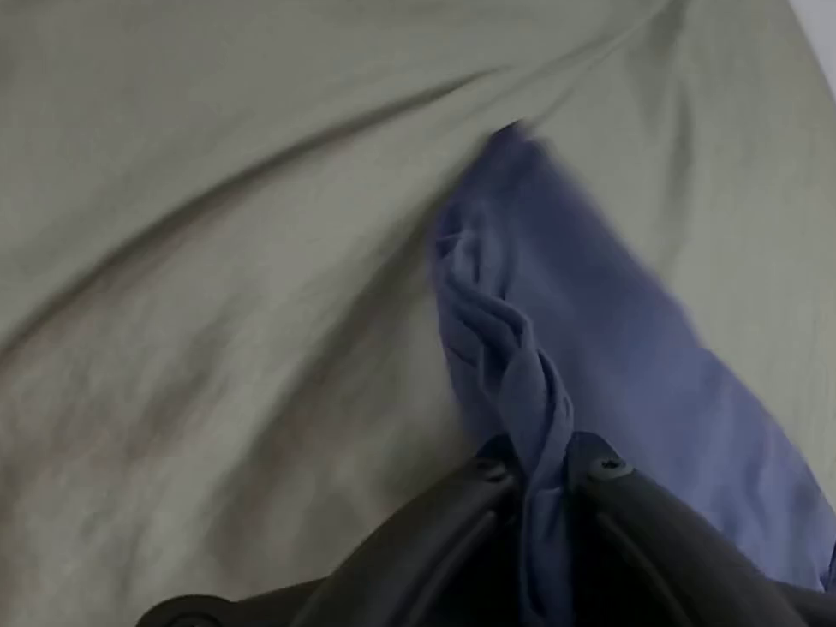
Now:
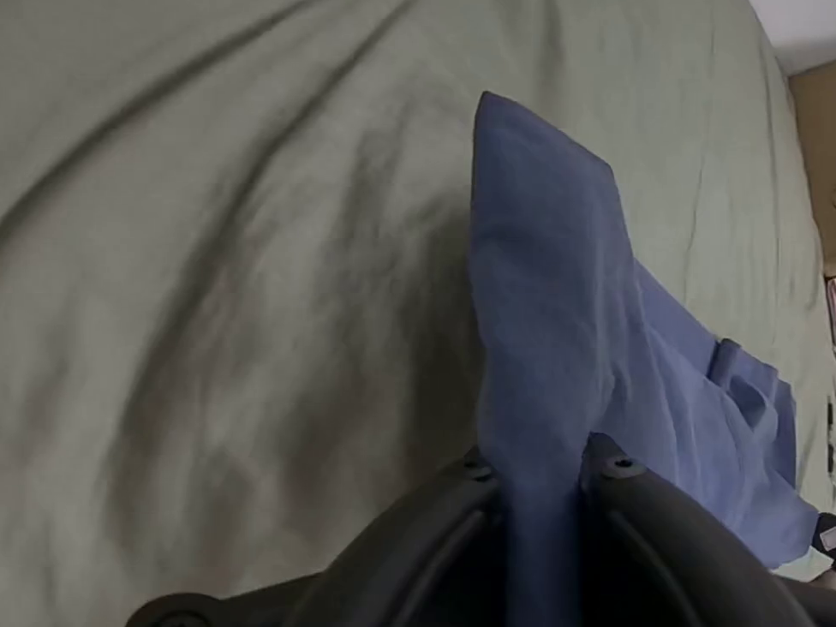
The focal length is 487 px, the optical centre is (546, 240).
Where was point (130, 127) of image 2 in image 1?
[313, 157]
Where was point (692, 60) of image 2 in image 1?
[793, 174]
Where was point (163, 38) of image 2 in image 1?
[352, 78]
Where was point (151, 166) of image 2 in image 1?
[328, 201]
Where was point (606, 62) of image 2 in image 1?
[723, 170]
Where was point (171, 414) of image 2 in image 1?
[306, 446]
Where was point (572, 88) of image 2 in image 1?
[695, 193]
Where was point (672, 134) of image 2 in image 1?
[773, 247]
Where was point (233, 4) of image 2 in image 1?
[419, 61]
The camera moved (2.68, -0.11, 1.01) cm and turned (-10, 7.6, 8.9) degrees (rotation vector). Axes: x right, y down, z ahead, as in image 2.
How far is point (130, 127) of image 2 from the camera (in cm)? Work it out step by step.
Match in image 1: (313, 157)
Lens distortion: too large to triangulate
Depth by eye ≈ 9.3 cm
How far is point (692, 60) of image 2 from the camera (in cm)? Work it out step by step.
Match in image 1: (793, 174)
Lens distortion: too large to triangulate
Depth by eye ≈ 46.2 cm
